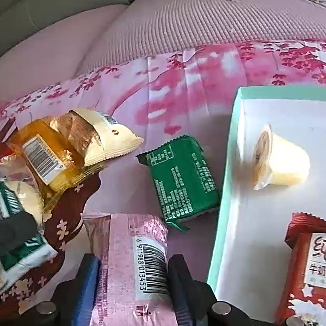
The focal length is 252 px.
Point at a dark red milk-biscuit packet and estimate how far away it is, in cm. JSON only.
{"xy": [318, 272], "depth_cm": 10.3}
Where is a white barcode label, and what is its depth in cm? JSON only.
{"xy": [150, 269], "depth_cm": 10.5}
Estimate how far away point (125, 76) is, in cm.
31.9
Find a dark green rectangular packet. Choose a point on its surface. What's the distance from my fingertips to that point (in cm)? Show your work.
Where the fingertips would meet: at (132, 264), depth ≈ 12.9 cm
Dark green rectangular packet: at (181, 182), depth ≈ 17.2 cm
Forward = object depth - fingertip depth = 17.2 - 12.9 = 4.3 cm
Right of the fingertips ≈ 3.4 cm
Down from the fingertips ≈ -4.5 cm
Total distance = √(forward² + right² + down²) = √(4.3² + 3.4² + (-4.5)²) = 7.1 cm
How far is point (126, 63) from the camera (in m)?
0.352
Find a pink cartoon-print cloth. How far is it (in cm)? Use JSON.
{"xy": [191, 86], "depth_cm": 25.5}
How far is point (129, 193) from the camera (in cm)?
21.7
